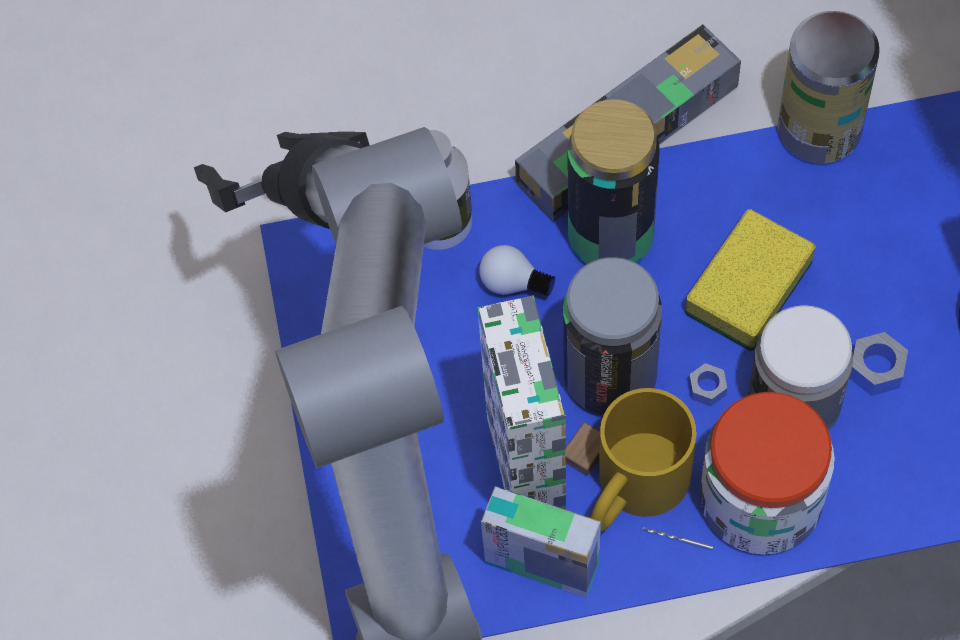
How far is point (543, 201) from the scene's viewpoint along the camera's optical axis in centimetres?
171.9

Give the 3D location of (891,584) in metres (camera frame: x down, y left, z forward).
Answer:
(0.291, -0.452, 2.450)

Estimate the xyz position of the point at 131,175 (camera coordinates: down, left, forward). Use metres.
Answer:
(-0.115, 0.276, 1.769)

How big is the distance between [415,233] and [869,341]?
1.572 ft

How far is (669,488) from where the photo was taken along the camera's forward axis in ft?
5.189

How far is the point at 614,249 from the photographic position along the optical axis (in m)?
1.674

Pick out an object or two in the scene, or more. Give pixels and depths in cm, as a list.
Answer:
- nut (882,349): 166.1 cm

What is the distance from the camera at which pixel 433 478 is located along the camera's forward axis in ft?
5.385

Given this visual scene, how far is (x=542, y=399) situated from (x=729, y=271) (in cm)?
27.4

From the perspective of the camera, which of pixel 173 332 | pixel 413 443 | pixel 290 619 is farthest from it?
pixel 173 332

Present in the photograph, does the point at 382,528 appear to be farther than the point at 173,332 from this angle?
No

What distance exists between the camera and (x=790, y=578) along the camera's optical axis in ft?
5.248

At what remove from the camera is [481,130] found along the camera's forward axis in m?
1.775

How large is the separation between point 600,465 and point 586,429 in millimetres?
41

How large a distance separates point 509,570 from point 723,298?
261 millimetres

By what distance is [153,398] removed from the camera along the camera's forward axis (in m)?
1.682

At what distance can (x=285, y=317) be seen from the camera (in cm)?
170.5

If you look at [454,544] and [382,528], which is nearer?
[382,528]
